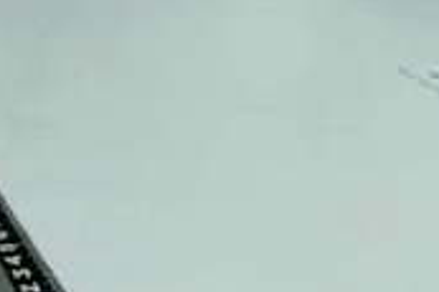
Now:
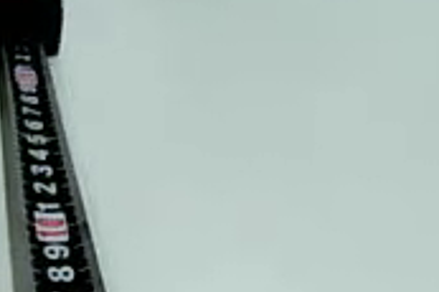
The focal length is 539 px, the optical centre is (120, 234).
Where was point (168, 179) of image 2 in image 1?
[110, 231]
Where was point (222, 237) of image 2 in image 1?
[166, 265]
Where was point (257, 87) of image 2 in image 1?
[159, 142]
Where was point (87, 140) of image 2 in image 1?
[34, 216]
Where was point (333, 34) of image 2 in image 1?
[211, 82]
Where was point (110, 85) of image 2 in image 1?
[38, 167]
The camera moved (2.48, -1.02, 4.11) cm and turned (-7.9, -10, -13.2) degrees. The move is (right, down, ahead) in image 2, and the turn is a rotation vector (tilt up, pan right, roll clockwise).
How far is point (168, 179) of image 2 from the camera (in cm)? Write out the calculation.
Match in image 1: (110, 231)
Lens distortion: small
With the camera's turn undone = (110, 231) rotated by (7.9, 10, 13.2) degrees = (214, 165)
Disparity in x = 214 − 168 = 46 px
Pixels from centre = 214 − 120 = 94 px
Depth = (focal length × move right − pixels from centre × move ahead) / disparity = (539 × 2.48 − 94 × 4.11) / 46 = (1336.72 − 386.34) / 46 = 950.38 / 46 = 20.7 cm
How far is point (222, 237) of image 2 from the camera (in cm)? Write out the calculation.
Match in image 1: (166, 265)
Lens distortion: small
With the camera's turn undone = (166, 265) rotated by (7.9, 10, 13.2) degrees = (263, 212)
Disparity in x = 263 − 222 = 41 px
Pixels from centre = 263 − 120 = 143 px
Depth = (focal length × move right − pixels from centre × move ahead) / disparity = (539 × 2.48 − 143 × 4.11) / 41 = (1336.72 − 587.73) / 41 = 748.99 / 41 = 18.3 cm
